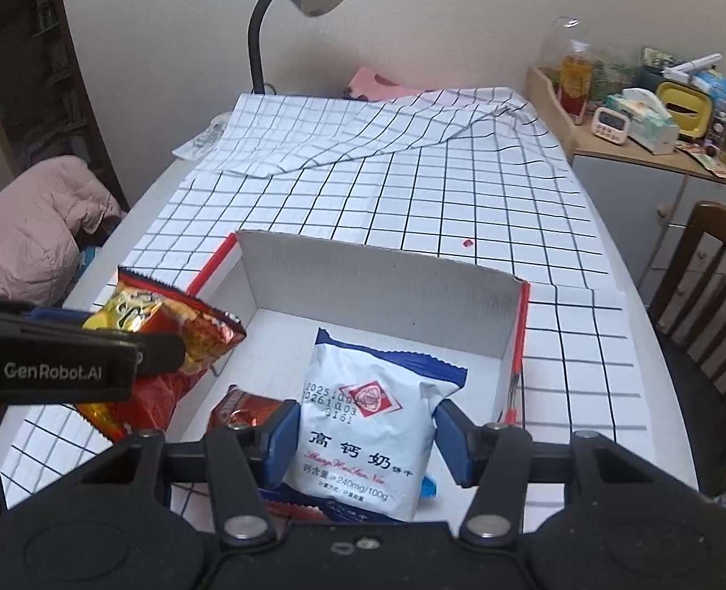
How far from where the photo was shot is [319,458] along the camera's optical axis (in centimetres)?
13.5

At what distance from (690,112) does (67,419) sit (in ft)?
4.34

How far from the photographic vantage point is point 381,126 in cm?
79.1

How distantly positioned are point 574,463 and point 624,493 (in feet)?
0.06

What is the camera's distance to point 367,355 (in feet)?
0.48

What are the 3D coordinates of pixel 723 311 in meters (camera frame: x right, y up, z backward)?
(0.792, -0.025, -0.648)

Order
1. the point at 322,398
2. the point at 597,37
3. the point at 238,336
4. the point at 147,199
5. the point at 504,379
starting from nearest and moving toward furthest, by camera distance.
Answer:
the point at 322,398 → the point at 238,336 → the point at 504,379 → the point at 147,199 → the point at 597,37

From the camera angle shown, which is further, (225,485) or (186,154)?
(186,154)

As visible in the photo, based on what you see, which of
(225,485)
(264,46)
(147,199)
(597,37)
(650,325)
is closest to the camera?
(225,485)

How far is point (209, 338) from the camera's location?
7.69 inches

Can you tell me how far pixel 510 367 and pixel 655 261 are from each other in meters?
0.82

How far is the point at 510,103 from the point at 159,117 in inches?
37.85

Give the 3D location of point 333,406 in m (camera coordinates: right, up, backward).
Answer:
(-0.010, -0.039, -0.141)

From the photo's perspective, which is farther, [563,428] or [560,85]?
[560,85]

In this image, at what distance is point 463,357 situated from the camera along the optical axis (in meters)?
0.41

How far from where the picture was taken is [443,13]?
804 mm

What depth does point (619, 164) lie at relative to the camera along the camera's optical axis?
68.1 centimetres

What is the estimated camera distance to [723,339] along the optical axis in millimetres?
648

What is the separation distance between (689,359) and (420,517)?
834mm

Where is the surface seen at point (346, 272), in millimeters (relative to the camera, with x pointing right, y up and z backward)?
(-16, 21, -390)

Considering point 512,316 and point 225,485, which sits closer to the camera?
point 225,485

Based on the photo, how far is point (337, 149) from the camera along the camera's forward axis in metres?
0.73

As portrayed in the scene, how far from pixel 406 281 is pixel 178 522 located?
331 mm
